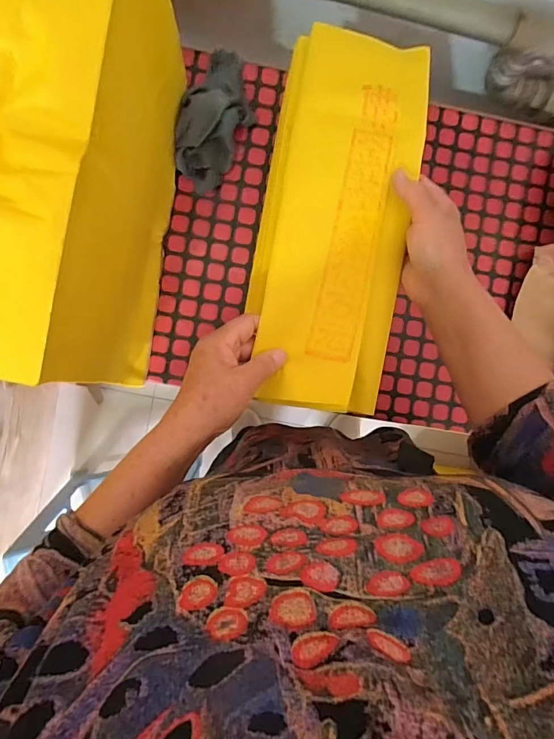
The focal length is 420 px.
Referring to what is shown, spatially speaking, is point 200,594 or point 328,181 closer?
point 200,594

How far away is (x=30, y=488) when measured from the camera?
1171 mm

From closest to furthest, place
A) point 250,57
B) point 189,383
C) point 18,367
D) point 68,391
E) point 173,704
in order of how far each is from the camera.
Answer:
point 173,704
point 18,367
point 189,383
point 250,57
point 68,391

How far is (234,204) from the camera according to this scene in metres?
0.529

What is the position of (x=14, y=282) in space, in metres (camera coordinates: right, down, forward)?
(-0.180, -0.060, 0.291)

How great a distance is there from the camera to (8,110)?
0.303 m

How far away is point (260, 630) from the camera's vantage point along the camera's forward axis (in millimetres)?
177

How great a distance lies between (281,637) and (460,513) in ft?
0.387

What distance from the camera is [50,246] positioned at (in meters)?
0.288

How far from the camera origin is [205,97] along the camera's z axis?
46.8 centimetres

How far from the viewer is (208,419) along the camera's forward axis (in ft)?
1.092

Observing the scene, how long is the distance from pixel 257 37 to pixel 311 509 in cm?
66.8

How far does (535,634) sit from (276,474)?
0.163 meters

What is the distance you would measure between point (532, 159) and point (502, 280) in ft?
0.547

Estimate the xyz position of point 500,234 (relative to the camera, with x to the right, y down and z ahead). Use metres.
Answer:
(0.294, -0.177, 0.557)

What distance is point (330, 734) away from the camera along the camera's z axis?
5.55 inches

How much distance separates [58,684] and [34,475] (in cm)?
120.3

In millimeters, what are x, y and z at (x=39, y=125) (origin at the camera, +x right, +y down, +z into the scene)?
(-168, -173, 301)

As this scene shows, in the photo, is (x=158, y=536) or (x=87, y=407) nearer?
(x=158, y=536)

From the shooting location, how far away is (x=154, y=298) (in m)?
0.513

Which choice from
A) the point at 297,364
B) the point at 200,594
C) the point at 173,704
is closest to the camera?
the point at 173,704

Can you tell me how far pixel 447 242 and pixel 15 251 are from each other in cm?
32.6

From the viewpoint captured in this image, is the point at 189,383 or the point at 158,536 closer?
the point at 158,536
